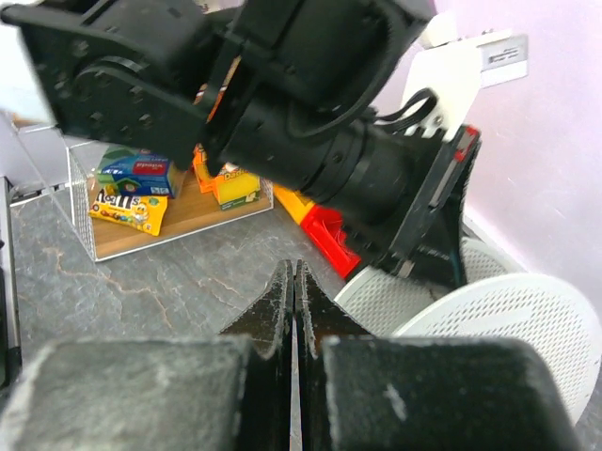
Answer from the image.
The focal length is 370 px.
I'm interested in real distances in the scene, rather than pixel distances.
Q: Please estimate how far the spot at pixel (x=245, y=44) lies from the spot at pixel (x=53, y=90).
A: 87 mm
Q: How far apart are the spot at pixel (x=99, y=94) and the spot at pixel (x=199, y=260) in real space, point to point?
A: 447 mm
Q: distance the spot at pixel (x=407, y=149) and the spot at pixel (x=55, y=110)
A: 183 mm
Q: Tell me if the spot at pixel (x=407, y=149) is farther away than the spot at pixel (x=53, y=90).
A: yes
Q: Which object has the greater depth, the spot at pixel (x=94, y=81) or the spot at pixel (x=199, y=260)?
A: the spot at pixel (x=199, y=260)
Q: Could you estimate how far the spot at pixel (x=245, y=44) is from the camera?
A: 151 mm
